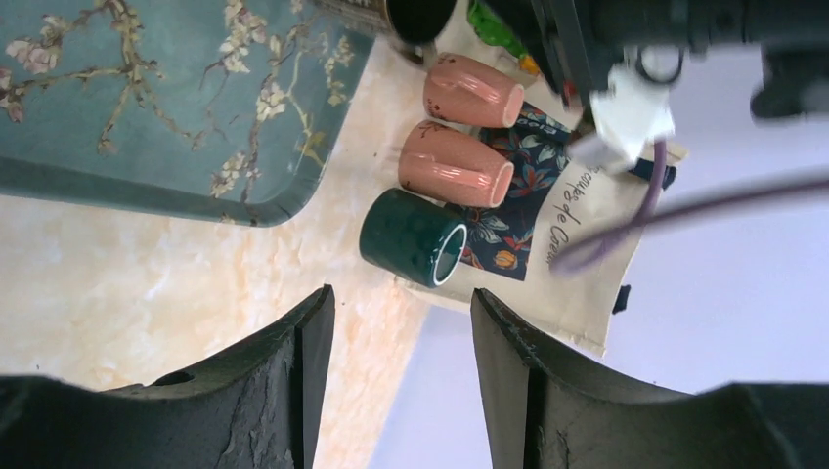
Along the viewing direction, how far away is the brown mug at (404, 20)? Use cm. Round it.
22
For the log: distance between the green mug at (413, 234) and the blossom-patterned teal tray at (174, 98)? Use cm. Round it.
24
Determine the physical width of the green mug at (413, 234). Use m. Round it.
0.11
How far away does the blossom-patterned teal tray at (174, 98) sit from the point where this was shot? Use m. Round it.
0.21
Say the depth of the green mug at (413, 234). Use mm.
414
